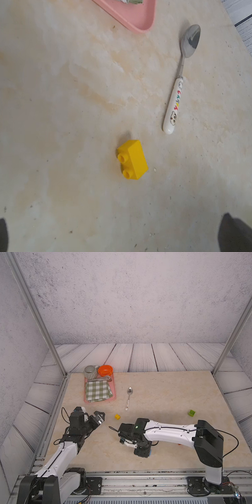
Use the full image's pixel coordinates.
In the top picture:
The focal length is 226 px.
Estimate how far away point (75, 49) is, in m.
0.21
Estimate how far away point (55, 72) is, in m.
0.19
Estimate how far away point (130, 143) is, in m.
0.23
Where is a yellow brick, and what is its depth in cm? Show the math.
Location: (132, 159)
Endpoints: (120, 163), (144, 156)
Size in pixels = √((144 - 120)² + (163 - 156)²) = 25 px
Physical size ≈ 2.5 cm
Depth = focal length · physical size / size in pixels = 226 · 2.5 / 25 = 22.6 cm
